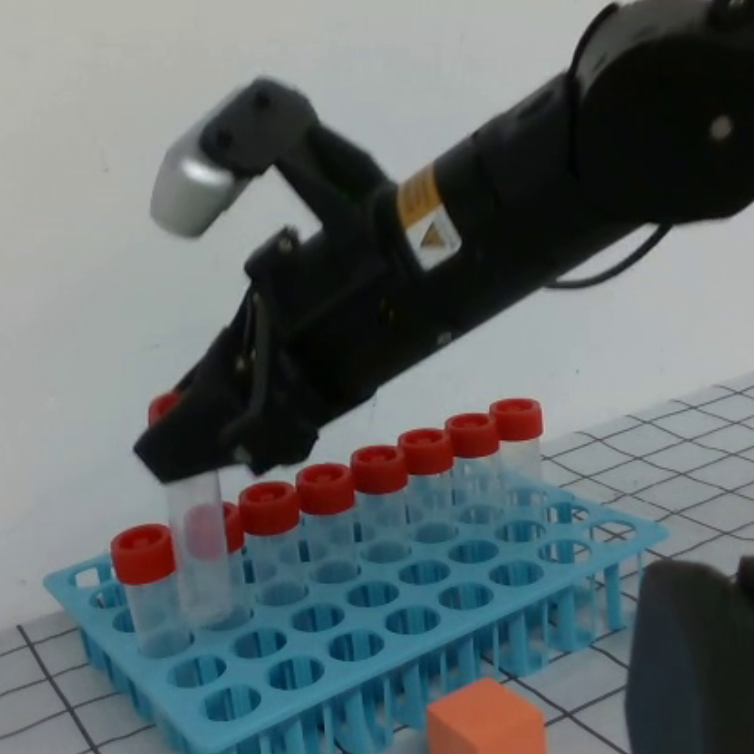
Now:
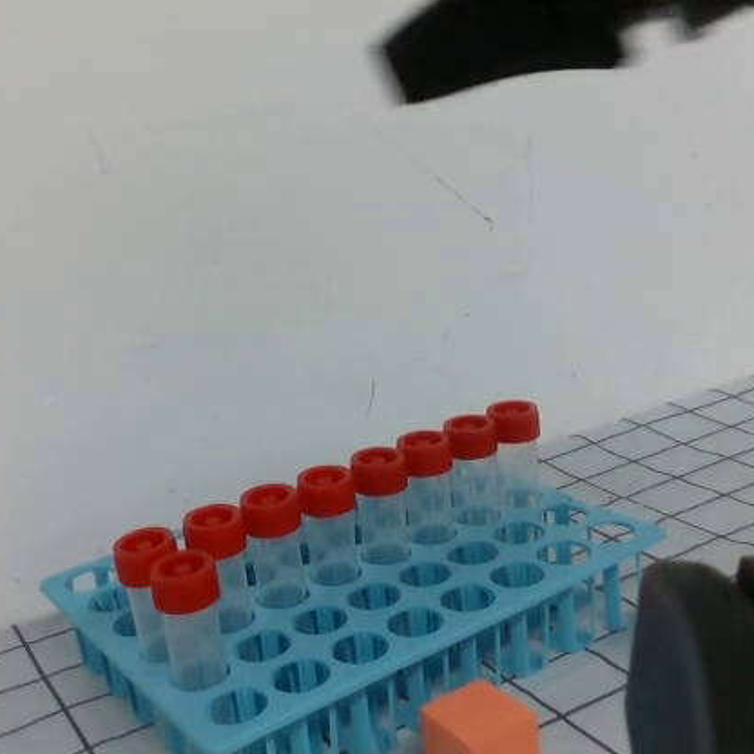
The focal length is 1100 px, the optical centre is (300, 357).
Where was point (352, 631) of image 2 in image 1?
[349, 629]
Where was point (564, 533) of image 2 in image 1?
[566, 532]
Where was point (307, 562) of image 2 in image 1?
[306, 560]
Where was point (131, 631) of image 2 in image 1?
[129, 627]
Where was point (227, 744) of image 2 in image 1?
[221, 740]
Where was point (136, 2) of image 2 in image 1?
[134, 4]
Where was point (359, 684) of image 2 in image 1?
[354, 681]
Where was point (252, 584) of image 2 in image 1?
[251, 581]
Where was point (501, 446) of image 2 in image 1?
[502, 444]
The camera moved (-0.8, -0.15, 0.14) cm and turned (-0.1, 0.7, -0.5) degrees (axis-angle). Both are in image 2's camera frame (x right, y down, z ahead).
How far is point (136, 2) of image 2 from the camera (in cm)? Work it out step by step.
In image 1: (134, 4)
Lens distortion: small
Without the rotation = (134, 4) rotated by (0.1, -0.7, 0.5) degrees = (123, 0)
Disparity in x = 123 − 136 = -13 px
Pixels from centre = 123 − 300 = -177 px
Depth = (focal length × move right − pixels from centre × move ahead) ÷ disparity = (1100 × (-0.8) − (-177) × 0.14) ÷ (-13) = (-880 − (-24.78)) ÷ (-13) = -855.22 ÷ (-13) = 65.8 cm
